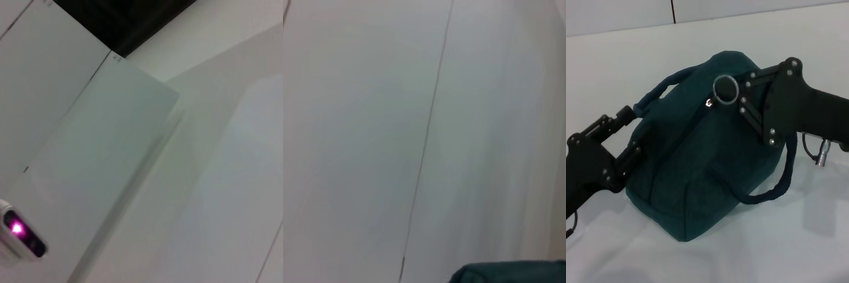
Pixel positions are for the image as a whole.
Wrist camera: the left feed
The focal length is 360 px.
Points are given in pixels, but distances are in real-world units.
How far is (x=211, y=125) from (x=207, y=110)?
11.0 cm

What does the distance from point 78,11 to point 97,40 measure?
2.140 meters

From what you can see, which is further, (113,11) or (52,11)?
(113,11)

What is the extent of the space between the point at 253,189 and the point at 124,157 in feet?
2.108

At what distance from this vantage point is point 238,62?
53.08 inches

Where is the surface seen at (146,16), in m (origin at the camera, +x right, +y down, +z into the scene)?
(0.038, -0.953, 2.731)

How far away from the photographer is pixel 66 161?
1.362 m

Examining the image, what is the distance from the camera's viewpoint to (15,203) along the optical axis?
1.293m

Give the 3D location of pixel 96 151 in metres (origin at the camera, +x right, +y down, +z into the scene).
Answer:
(-0.177, 0.038, 1.393)

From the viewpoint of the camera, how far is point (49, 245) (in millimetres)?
1286

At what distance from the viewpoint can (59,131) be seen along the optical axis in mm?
1381

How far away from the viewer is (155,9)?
259.1cm

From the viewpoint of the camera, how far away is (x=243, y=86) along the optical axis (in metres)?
1.206

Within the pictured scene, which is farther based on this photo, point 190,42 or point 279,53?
point 190,42

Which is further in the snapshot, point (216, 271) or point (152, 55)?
point (152, 55)

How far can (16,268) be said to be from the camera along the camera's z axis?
124.2cm

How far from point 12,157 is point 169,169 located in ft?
1.894
